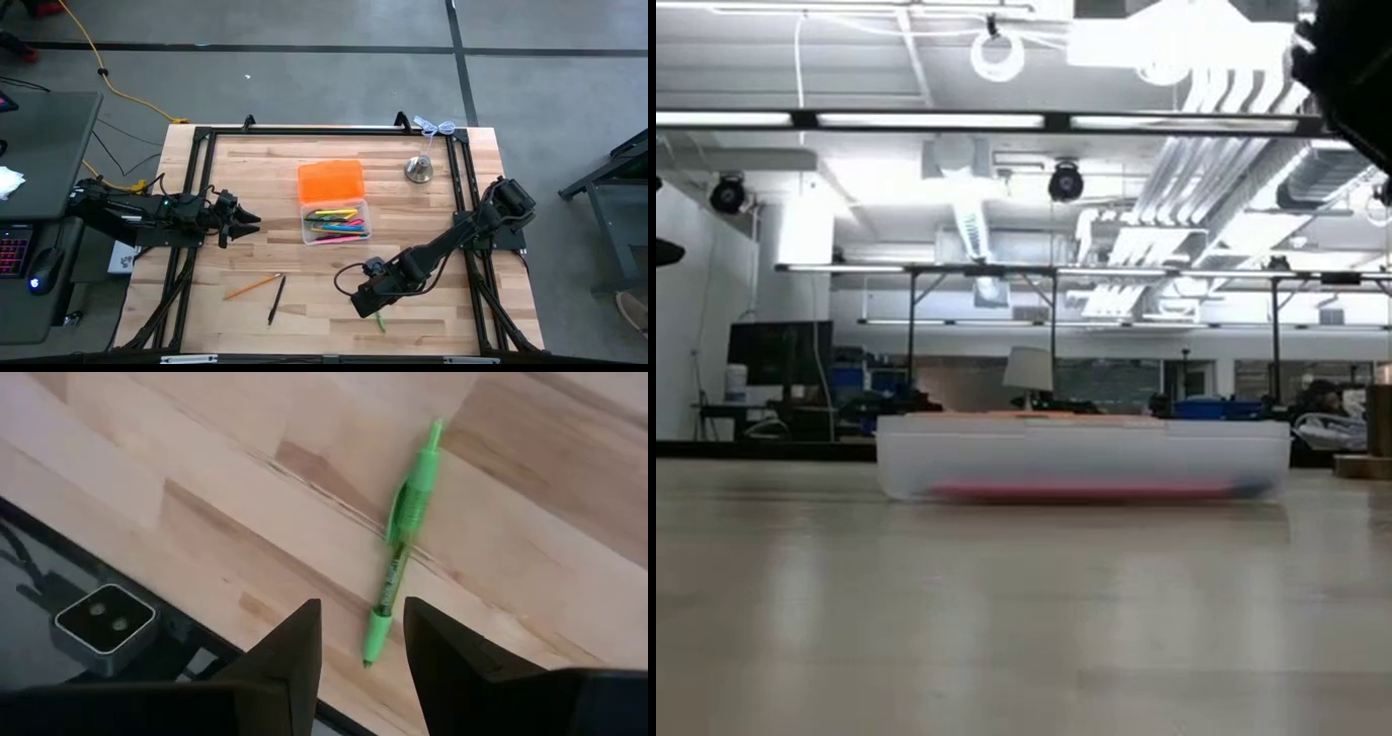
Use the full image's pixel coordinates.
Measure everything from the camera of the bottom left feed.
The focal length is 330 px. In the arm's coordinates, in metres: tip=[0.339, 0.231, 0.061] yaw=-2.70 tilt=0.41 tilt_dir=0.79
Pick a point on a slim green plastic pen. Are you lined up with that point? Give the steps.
Slim green plastic pen: pixel (402, 538)
Where the gripper would land: (398, 539)
Gap right in the picture ≈ 0.001 m
Gap up in the picture ≈ 0.002 m
Picture right, in the arm's axes = (cos(yaw), sin(yaw)) = (cos(-2.70), sin(-2.70)) = (-0.904, -0.427)
Picture up, in the arm's axes = (-sin(yaw), cos(yaw)) = (0.427, -0.904)
Move = gap right × picture right + gap up × picture up = 0.001 × (-0.904, -0.427) + 0.002 × (0.427, -0.904) = (0.000, -0.002) m
Goal = tip + move = (0.339, 0.231) + (0.000, -0.002) = (0.339, 0.229) m
Length of the move = √(0.000² + (-0.002)²) = 0.002 m
Lined up (within 0.02 m)? 0.002 < 0.02, so yes
